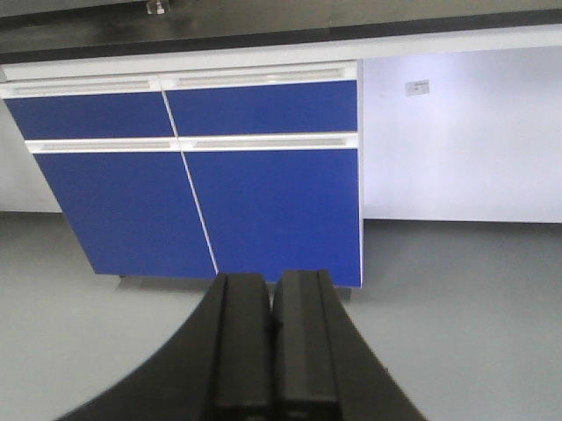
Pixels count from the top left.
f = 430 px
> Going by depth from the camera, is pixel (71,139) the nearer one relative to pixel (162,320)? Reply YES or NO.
YES.
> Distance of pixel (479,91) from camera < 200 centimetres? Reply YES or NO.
YES.
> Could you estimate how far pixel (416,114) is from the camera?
118.6 centimetres.
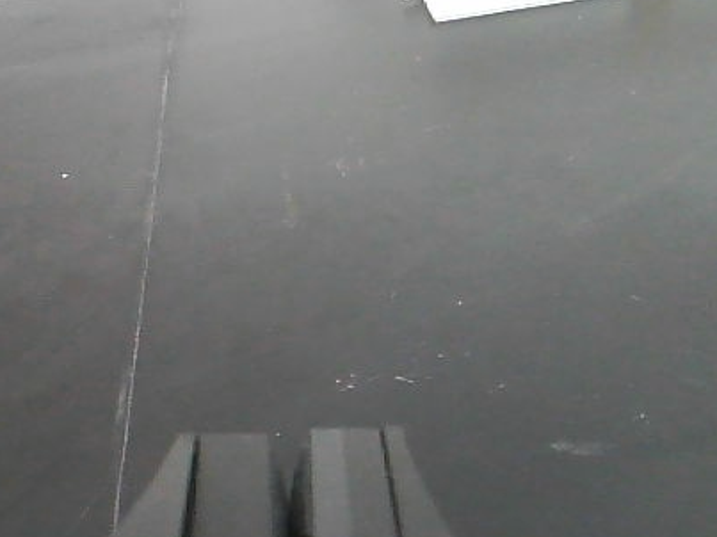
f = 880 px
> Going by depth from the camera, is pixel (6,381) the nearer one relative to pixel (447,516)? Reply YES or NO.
NO.
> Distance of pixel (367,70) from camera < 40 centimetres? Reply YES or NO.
NO.
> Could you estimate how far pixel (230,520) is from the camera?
9.4 centimetres.
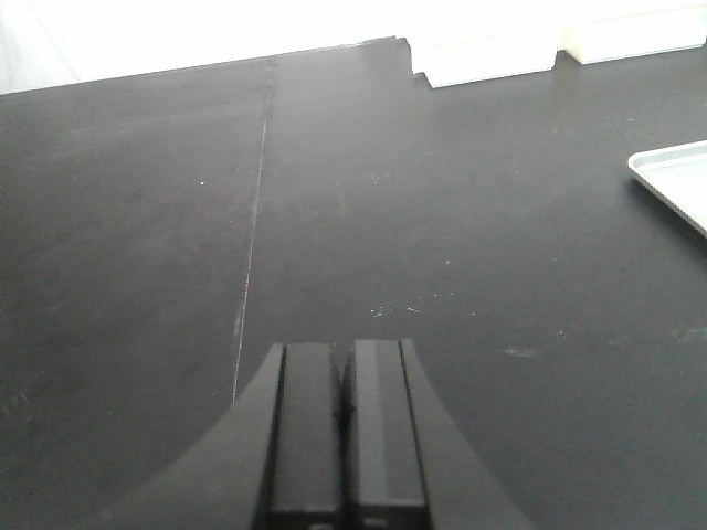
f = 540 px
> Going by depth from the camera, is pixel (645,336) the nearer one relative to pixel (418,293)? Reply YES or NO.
YES.
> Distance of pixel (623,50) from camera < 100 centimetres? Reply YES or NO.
YES.
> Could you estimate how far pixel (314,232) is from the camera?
39.9 centimetres.
